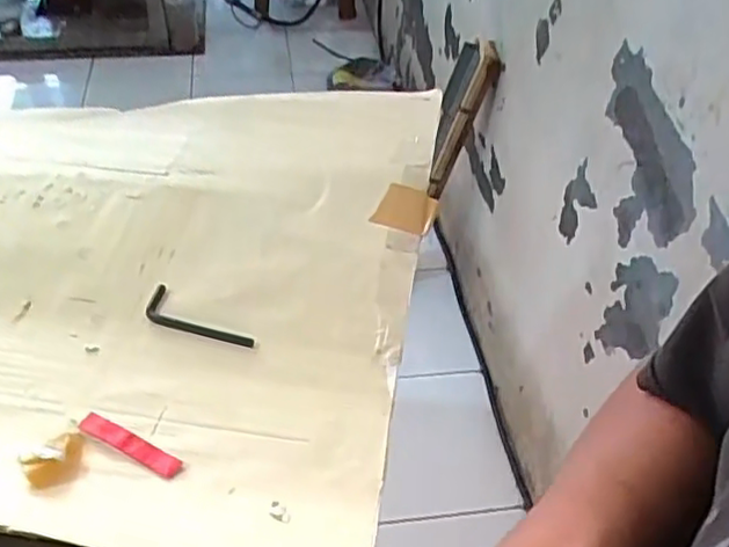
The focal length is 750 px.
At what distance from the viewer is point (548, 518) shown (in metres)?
0.289

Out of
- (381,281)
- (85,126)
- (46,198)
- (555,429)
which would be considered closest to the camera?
(381,281)

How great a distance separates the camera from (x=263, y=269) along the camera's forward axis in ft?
1.653

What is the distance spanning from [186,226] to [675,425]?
1.139ft

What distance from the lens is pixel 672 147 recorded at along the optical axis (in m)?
0.778

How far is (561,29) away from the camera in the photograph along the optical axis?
99.1cm

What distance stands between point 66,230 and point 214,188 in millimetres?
108

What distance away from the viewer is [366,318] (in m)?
0.478

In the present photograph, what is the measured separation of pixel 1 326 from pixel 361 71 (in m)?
2.156

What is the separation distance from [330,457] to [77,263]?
9.05 inches

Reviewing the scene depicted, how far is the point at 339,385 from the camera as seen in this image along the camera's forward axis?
45.0cm

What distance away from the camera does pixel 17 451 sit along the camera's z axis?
403mm

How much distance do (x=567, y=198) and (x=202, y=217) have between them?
65.6 centimetres

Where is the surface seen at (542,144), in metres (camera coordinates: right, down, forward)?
(0.283, -0.205, 1.174)

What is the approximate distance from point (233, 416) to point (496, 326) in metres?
1.077

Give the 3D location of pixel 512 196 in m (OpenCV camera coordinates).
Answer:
(0.259, -0.135, 1.295)

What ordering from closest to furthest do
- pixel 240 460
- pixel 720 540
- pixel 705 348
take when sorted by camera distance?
pixel 720 540 < pixel 705 348 < pixel 240 460

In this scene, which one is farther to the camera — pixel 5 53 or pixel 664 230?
pixel 5 53

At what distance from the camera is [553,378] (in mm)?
1140

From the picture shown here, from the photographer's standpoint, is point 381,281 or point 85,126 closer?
point 381,281

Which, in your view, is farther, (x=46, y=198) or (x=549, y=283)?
(x=549, y=283)

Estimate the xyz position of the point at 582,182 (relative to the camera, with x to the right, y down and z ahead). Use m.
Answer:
(0.294, -0.123, 0.999)

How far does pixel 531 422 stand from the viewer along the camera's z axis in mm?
1288
